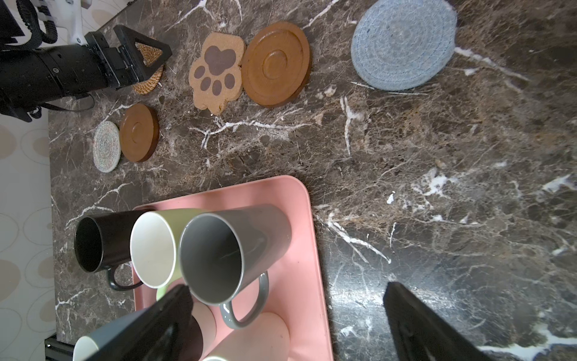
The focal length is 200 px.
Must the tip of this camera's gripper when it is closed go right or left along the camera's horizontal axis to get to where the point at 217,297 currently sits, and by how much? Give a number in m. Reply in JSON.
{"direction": "left", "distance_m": 0.067}

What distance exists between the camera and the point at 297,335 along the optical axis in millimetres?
272

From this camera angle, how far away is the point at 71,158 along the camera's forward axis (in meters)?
0.528

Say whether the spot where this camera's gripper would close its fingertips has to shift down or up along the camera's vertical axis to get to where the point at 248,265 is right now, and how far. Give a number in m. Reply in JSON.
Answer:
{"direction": "down", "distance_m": 0.021}

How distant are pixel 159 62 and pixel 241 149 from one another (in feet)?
0.636

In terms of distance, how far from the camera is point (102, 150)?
18.09 inches

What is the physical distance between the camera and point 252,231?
0.197 meters

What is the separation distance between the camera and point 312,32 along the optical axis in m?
0.278

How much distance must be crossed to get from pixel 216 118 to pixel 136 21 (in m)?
0.312

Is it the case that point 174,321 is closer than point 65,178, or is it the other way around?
point 174,321

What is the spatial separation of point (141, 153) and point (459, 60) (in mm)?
507

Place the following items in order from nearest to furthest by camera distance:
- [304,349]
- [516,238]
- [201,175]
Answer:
[516,238]
[304,349]
[201,175]

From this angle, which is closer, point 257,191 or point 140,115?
point 257,191

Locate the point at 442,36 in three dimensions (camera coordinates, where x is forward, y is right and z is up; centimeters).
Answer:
(21.5, 16.4, 14.2)

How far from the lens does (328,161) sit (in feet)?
0.867

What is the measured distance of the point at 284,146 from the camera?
0.950 ft

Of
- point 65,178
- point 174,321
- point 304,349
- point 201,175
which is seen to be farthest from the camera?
point 65,178

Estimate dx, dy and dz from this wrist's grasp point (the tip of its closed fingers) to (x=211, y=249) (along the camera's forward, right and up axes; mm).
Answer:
(136, -86, -24)

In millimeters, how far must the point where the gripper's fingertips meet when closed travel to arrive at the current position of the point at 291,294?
207

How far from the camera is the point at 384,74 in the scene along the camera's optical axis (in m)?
0.236

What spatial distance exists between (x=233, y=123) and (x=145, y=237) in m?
0.193

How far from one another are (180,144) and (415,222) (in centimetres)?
38.4

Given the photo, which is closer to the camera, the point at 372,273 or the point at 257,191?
the point at 372,273

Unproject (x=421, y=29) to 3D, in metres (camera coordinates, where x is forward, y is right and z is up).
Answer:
(0.223, 0.147, 0.155)

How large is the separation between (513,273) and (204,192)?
38.1 cm

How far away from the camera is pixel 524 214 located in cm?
19.0

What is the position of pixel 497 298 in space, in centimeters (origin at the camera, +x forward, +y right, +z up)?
(19.7, 20.4, -10.9)
